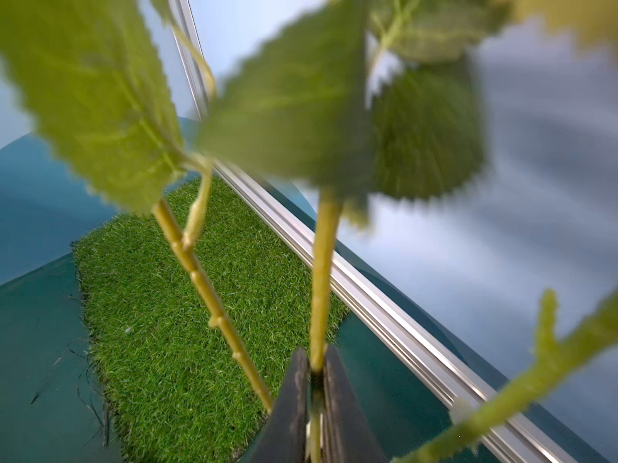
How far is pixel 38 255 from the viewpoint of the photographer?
48.9cm

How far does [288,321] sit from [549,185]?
1.037 feet

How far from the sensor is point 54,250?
0.501 meters

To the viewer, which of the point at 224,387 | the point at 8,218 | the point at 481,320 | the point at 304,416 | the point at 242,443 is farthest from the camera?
the point at 8,218

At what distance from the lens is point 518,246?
19.7 centimetres

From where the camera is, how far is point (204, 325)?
380mm

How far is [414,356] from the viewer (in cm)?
28.0

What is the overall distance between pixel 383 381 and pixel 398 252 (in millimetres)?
153

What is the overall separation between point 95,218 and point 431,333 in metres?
0.623

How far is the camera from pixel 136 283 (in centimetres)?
44.0

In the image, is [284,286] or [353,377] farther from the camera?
[284,286]

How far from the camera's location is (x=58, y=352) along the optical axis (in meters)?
0.375

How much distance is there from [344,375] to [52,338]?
50.7cm

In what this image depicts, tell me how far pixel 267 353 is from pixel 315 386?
288 millimetres

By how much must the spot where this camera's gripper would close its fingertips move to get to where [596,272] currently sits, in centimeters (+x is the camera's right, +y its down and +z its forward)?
(18.3, -2.1, 6.9)

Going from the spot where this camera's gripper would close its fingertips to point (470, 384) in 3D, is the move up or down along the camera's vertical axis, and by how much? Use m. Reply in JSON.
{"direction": "down", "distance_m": 0.090}

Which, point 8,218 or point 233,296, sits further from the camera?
point 8,218

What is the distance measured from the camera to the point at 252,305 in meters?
0.398

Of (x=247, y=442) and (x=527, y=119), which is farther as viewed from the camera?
(x=247, y=442)

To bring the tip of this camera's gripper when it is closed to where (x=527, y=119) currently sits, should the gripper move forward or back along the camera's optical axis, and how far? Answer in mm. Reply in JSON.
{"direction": "forward", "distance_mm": 63}

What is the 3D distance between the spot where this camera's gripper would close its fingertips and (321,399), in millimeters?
15

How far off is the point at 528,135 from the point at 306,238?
28.2cm

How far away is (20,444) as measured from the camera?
304mm

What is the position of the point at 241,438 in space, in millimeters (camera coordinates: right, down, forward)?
(-72, 206, 288)

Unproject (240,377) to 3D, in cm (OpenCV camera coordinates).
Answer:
(-8.5, 16.7, 32.8)

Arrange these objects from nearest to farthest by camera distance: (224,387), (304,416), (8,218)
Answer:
(304,416) → (224,387) → (8,218)

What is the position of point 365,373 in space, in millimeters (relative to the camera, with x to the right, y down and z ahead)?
(73, 167, 338)
